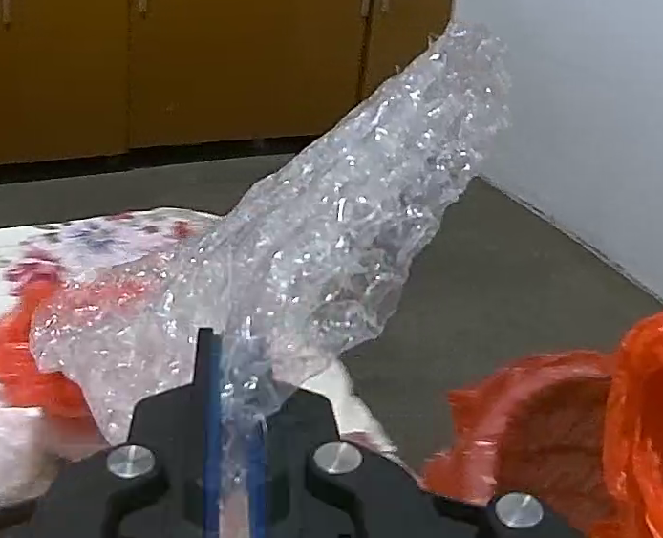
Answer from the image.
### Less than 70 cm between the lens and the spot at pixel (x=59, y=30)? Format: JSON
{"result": false}

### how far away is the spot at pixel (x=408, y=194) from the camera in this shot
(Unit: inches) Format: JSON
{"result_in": 4.5}

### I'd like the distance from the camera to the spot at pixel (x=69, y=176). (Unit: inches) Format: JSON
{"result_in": 62.8}

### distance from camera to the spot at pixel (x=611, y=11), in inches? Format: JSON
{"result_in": 56.3}

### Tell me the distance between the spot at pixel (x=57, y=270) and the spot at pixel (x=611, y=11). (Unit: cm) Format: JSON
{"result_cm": 161.5}

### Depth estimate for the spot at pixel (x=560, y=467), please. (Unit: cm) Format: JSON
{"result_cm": 45.0}

